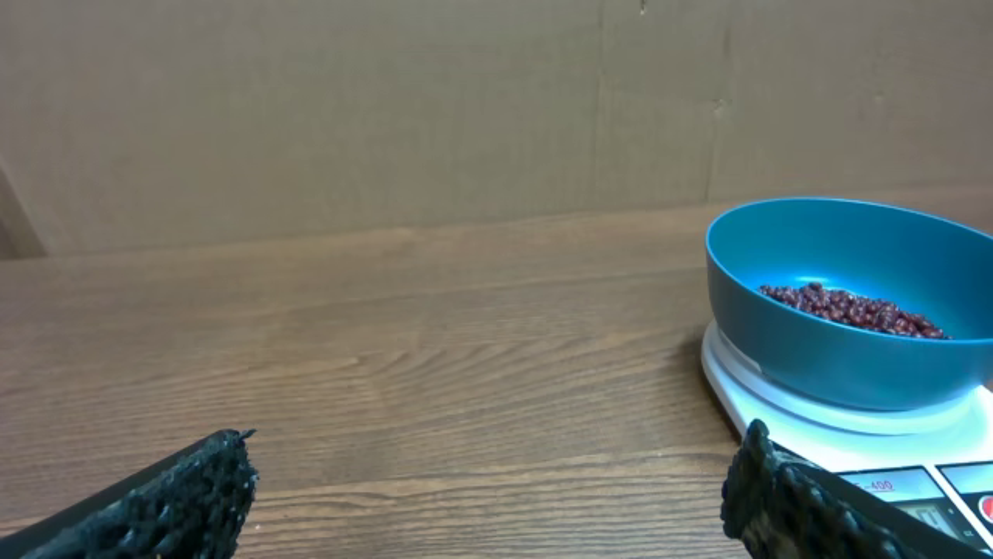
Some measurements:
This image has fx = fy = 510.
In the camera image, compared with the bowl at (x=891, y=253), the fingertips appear lower.
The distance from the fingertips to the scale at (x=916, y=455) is 0.283m.
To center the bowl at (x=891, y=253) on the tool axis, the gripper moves 0.267m to the right and 0.060m down.
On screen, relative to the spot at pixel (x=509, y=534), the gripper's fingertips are higher.
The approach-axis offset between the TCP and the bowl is 0.243m.
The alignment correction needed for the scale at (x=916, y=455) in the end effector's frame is 0.220m to the right and 0.126m down.
